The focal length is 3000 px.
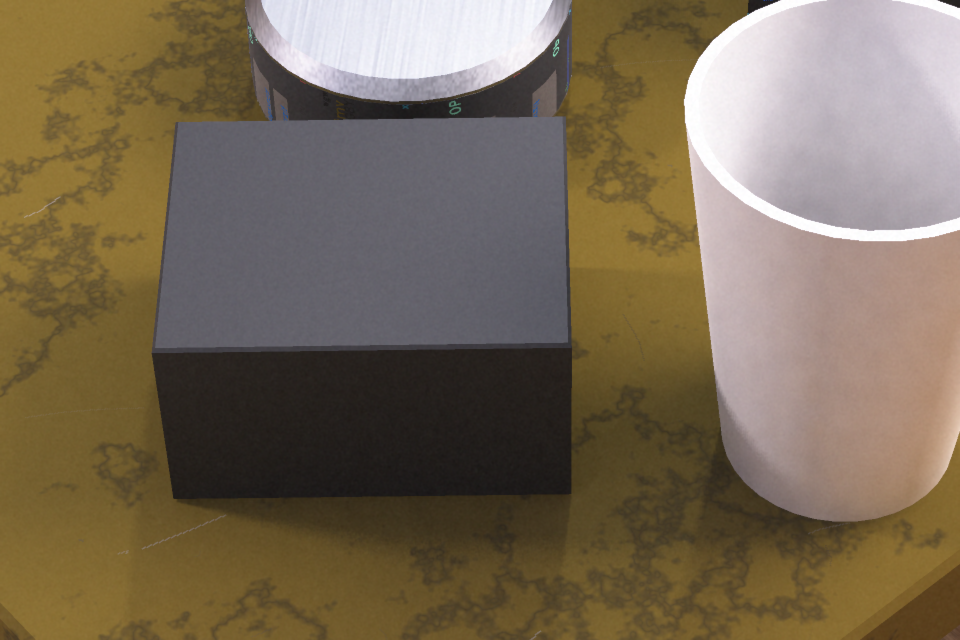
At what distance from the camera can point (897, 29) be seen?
66.7 centimetres

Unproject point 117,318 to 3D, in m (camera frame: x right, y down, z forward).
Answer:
(-0.090, 0.000, 0.745)

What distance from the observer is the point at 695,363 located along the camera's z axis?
731mm

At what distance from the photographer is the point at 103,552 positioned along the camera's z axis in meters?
0.694

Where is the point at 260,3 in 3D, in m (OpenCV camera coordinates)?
(-0.056, -0.081, 0.772)

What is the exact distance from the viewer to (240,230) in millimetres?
691

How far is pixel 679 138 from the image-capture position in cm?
78.5

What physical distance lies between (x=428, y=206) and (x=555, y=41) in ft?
0.297

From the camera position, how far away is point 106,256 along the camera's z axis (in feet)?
2.493

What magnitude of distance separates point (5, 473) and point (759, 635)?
0.182 m

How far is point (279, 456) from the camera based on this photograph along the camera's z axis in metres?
0.693

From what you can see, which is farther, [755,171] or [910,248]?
[755,171]

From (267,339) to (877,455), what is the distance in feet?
0.457

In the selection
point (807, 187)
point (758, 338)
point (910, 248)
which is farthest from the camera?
point (807, 187)

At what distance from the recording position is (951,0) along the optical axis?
780mm

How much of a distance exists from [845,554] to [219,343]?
0.151 meters

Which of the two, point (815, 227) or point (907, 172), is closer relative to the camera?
point (815, 227)
